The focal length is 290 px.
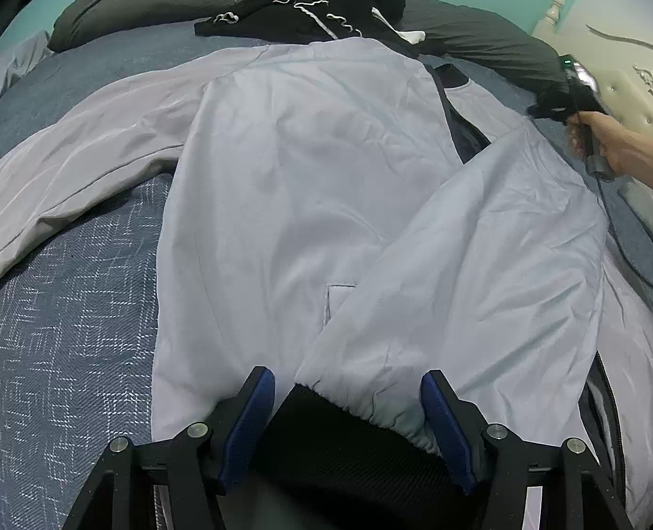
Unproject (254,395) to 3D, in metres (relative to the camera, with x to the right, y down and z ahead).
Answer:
(-0.024, 0.042, 0.086)

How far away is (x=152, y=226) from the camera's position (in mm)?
137

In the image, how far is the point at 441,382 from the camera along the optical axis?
92 millimetres

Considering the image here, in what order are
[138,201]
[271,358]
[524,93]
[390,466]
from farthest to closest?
1. [524,93]
2. [138,201]
3. [271,358]
4. [390,466]

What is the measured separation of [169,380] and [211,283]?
4.2 cm

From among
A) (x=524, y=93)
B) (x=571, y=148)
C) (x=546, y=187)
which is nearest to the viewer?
(x=546, y=187)

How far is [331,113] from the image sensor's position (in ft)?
0.593

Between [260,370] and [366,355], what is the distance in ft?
0.135

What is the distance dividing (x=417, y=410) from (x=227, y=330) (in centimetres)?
8.1

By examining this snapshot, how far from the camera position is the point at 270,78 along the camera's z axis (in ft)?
0.603

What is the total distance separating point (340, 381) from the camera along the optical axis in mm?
104

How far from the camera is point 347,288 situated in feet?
0.424

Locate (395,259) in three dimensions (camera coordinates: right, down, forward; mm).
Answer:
(32, -3, 135)

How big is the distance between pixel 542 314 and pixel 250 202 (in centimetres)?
17.7

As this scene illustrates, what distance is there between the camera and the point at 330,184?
0.150 meters

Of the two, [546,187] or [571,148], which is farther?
[571,148]

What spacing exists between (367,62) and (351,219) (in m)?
0.209

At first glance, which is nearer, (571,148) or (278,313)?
(278,313)

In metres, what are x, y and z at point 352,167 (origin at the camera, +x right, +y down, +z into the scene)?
(0.015, -0.057, 0.162)

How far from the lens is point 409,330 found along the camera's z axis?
11.9cm

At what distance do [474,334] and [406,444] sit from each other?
6.6cm

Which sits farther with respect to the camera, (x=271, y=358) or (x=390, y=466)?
(x=271, y=358)

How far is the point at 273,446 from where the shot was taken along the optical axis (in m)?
0.088
